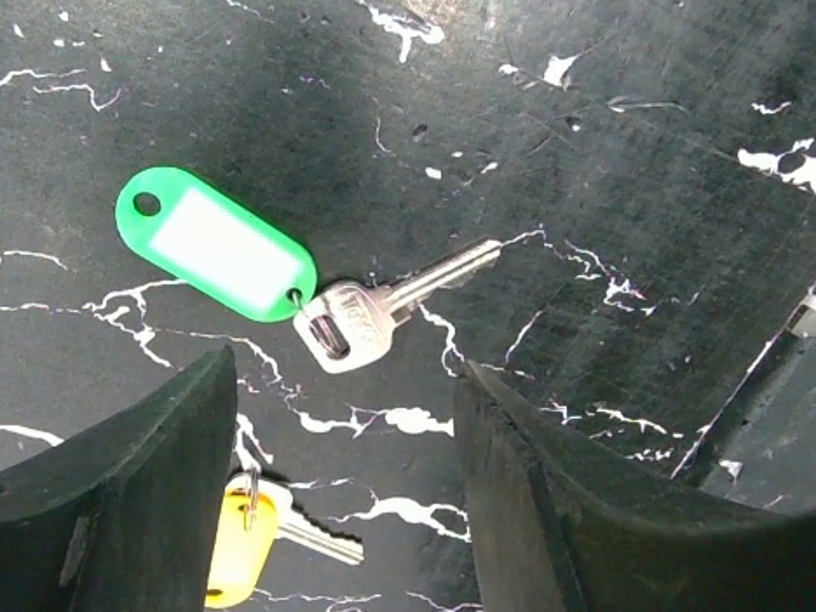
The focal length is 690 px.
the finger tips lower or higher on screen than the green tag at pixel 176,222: lower
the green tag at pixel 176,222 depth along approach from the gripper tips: 25 millimetres
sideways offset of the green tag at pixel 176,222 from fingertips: left by 35 millimetres
